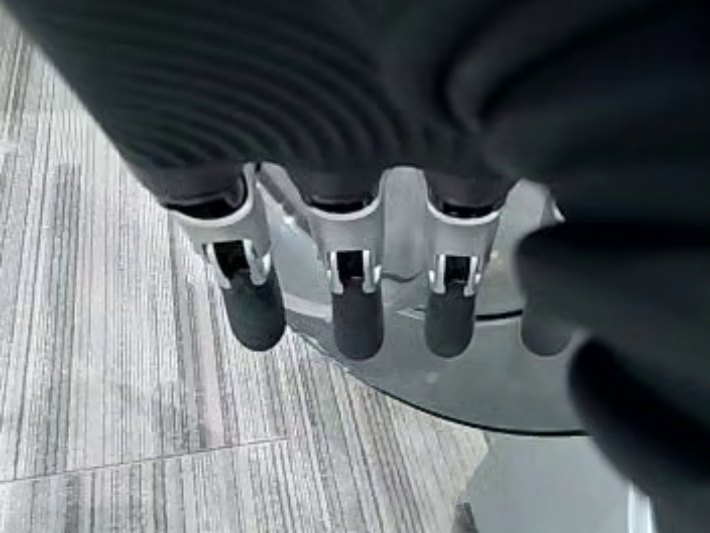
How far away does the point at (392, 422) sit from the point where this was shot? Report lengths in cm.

59.2 cm

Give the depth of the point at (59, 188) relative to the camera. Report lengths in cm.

79.0 cm

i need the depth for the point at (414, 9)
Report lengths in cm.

6.4 cm

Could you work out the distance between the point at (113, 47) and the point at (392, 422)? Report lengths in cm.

54.4 cm

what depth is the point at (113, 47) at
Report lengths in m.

0.080 m

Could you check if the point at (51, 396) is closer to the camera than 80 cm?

yep

